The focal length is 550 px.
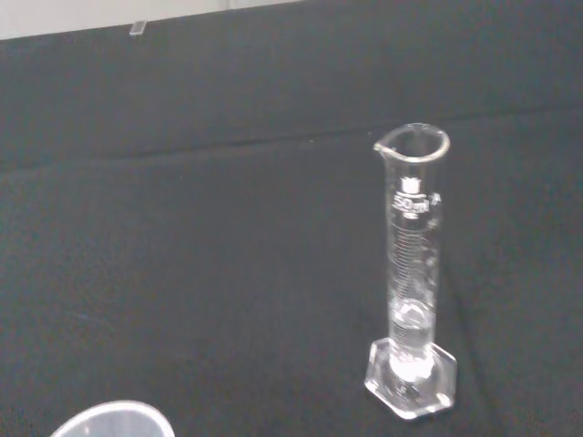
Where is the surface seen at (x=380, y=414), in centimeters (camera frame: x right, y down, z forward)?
(5.6, 12.8, 36.6)

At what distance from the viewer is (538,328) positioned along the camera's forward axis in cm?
39.7

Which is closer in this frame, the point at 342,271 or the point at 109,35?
the point at 342,271

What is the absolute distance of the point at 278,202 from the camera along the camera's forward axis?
528 millimetres

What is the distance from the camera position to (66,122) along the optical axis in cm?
67.7

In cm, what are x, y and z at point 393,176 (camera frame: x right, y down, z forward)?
(4.6, -2.0, 25.5)

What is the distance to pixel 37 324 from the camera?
45.9cm

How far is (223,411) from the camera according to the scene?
382 mm

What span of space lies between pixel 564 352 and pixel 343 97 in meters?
0.371

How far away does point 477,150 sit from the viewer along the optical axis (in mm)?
546

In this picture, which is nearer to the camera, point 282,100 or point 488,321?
point 488,321

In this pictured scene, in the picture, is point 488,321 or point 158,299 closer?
point 488,321

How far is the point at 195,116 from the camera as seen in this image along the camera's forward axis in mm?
653

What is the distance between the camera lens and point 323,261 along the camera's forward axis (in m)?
0.468

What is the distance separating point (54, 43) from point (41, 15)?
0.399 ft

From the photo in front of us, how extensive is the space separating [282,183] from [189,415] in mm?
243

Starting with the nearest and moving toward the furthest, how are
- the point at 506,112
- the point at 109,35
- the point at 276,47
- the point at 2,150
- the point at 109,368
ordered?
1. the point at 109,368
2. the point at 506,112
3. the point at 2,150
4. the point at 276,47
5. the point at 109,35

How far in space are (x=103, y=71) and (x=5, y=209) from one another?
27.0 cm

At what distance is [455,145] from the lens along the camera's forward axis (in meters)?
0.556

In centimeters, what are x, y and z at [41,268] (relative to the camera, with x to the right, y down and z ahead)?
(-22.7, 4.4, 50.5)

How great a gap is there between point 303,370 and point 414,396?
0.078 meters

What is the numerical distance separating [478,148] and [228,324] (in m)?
0.299

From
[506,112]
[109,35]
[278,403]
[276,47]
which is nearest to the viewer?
[278,403]
